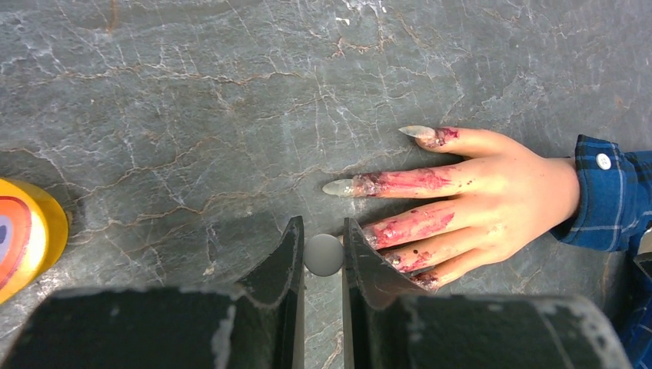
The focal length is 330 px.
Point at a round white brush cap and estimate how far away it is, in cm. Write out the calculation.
Position in the image: (324, 254)
Opposite edges: (324, 234), (324, 276)
Size in the image = 276 - 234 = 42 px
Physical size ~ 1.5 cm
Distance = focal length * physical size / size in the image = 330 * 1.5 / 42 = 11.8 cm
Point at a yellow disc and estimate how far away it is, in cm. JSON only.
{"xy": [23, 237], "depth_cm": 9.0}
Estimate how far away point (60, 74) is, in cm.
12.2
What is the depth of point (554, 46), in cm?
31.5
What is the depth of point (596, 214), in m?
0.235
